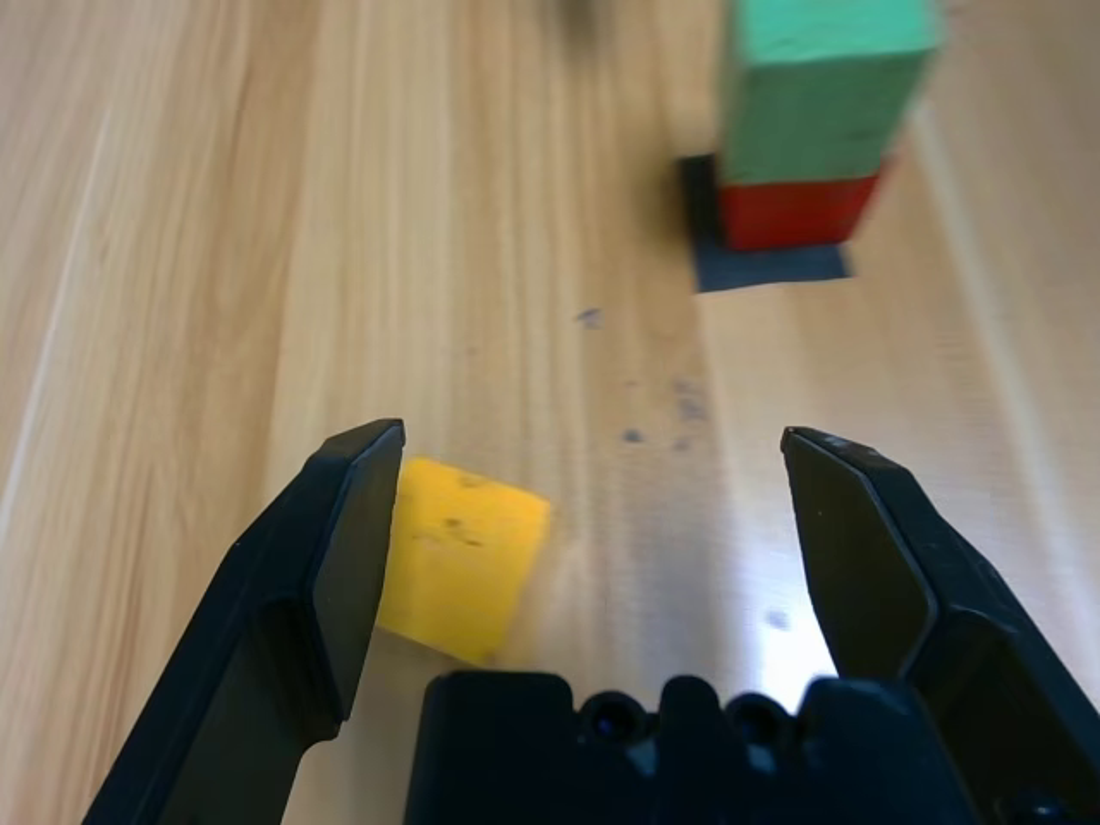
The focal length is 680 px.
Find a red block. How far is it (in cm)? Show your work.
Location: (765, 215)
Endpoints: (722, 220), (866, 206)
Size in the image = √((866 - 722)² + (220 - 206)²) = 145 px
True size ≈ 4.1 cm
Distance = focal length · true size / size in the image = 680 · 4.1 / 145 = 19.2 cm
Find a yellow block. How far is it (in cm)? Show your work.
Location: (468, 531)
Endpoints: (425, 643), (481, 477)
Size in the image = √((481 - 425)² + (643 - 477)²) = 175 px
True size ≈ 3.9 cm
Distance = focal length · true size / size in the image = 680 · 3.9 / 175 = 15.2 cm
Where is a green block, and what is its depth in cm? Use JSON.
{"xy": [818, 73], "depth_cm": 14.9}
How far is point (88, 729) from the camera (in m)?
0.185
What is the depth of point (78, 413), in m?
0.227
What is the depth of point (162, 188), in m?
0.262
